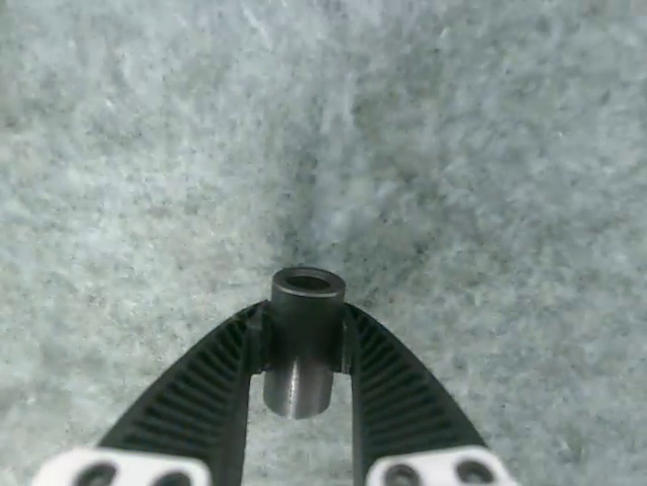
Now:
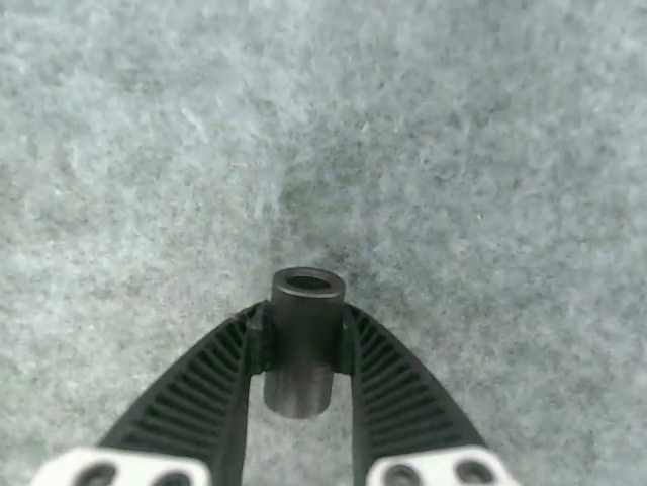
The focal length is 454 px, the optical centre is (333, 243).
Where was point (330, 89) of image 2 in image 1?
out of view
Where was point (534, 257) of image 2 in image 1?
[616, 180]
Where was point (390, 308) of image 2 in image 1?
[459, 231]
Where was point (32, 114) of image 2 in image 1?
[80, 17]
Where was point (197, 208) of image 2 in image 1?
[258, 122]
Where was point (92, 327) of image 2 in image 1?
[150, 246]
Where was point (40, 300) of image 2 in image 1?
[96, 218]
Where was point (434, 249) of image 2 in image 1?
[509, 170]
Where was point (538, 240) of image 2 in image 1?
[622, 161]
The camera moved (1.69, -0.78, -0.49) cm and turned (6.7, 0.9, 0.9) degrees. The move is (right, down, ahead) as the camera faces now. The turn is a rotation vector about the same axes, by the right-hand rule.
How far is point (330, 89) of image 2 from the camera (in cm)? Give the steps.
Same point in image 1: out of view, so can't triangulate
Depth ≈ 13.0 cm
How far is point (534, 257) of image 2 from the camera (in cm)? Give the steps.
Same point in image 1: (616, 180)
Lens distortion: small
With the camera's turn undone = (616, 180) rotated by (-6.7, -0.9, -0.9) degrees = (603, 230)
Shift in x = 603 - 534 = 69 px
Pixels from centre = 603 - 333 = 270 px
Depth = (focal length · move right - pixels from centre · move ahead) / shift = (454 · 1.69 - 270 · (-0.49)) / 69 = (767.26 - (-132.3)) / 69 = 899.56 / 69 = 13.0 cm
